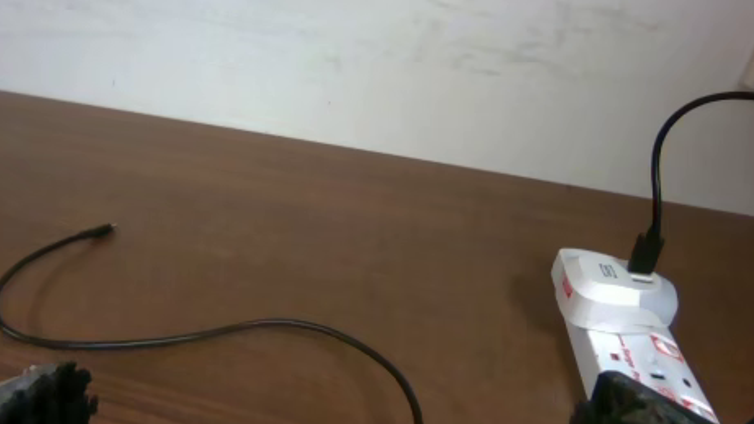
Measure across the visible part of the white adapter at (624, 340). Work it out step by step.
True span ≈ 6.4 cm
Edges: (576, 357), (667, 327)
Span in the image = sqrt((667 - 576)^2 + (357 - 327)^2) = 96 px
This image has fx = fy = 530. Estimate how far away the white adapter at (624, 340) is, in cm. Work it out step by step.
Distance from the camera = focal length * true span / span in the image = 530 * 6.4 / 96 = 35.3 cm
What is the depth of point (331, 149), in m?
0.619
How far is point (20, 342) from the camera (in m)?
0.316
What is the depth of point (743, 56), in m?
0.522
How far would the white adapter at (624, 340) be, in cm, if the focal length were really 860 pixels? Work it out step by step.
Distance from the camera = focal length * true span / span in the image = 860 * 6.4 / 96 = 57.3 cm
